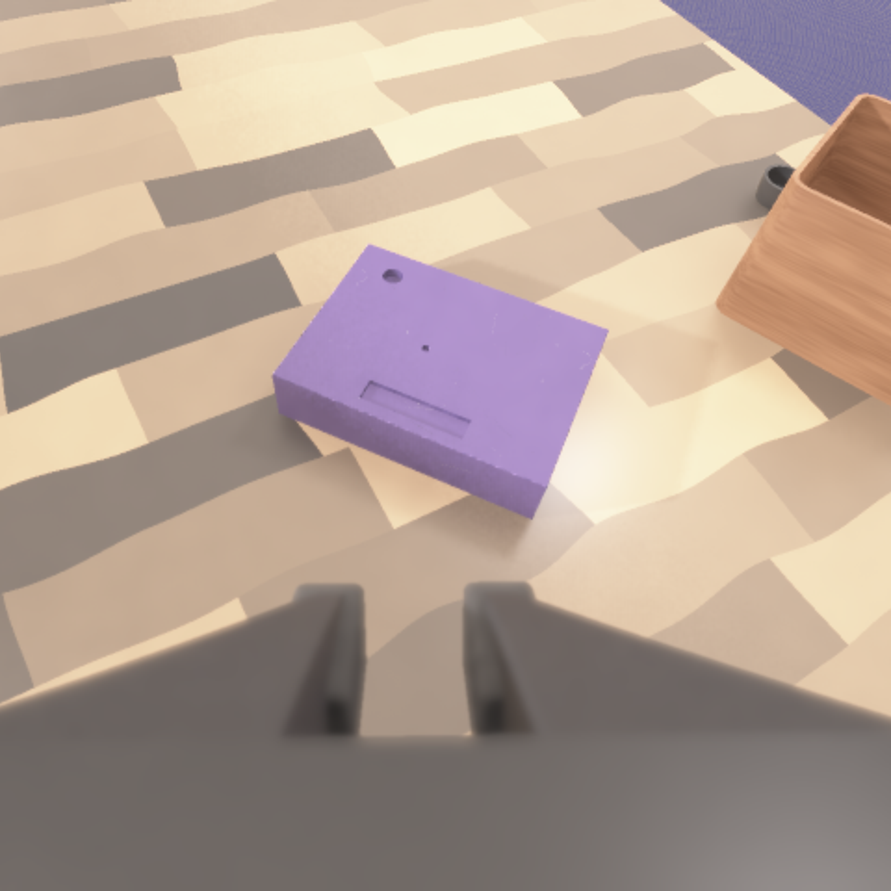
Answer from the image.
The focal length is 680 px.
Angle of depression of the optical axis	57°
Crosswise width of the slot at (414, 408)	13 mm
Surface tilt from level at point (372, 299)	0°
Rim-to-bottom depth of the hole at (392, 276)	6 mm
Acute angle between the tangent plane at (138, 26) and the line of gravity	90°
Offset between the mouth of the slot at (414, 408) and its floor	3 mm
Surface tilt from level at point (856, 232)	90°
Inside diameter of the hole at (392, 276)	12 mm
